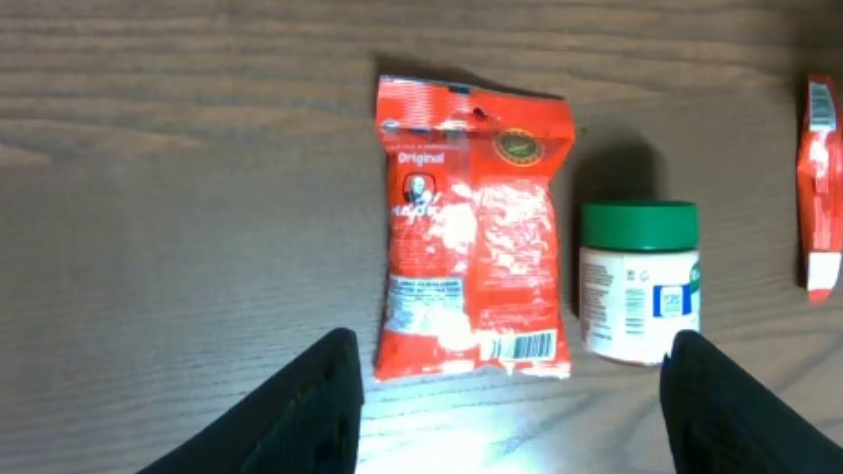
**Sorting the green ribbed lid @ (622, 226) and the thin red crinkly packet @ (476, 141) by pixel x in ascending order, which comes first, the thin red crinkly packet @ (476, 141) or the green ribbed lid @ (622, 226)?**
The thin red crinkly packet

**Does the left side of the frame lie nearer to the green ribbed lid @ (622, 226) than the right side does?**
No

